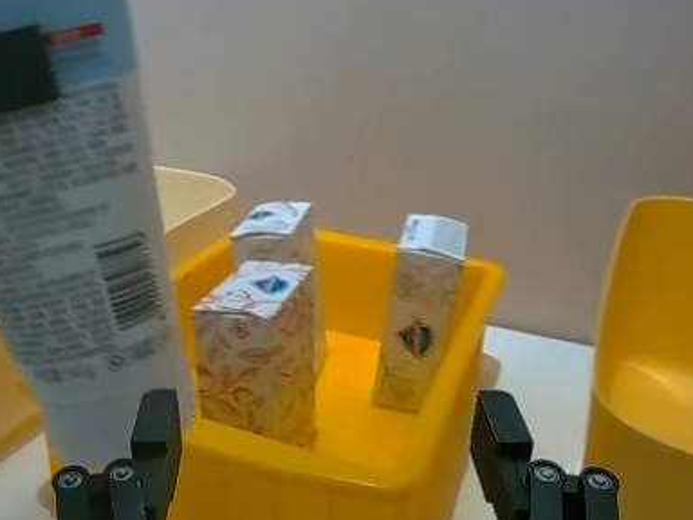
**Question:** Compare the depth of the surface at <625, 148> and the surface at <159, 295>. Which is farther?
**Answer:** the surface at <625, 148>

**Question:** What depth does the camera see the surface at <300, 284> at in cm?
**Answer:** 32.3 centimeters

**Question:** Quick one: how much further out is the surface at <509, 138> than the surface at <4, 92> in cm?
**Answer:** 33.4 centimeters

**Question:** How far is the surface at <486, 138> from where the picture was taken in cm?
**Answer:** 49.8 centimeters

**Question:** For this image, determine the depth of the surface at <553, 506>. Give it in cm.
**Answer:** 14.4 centimeters

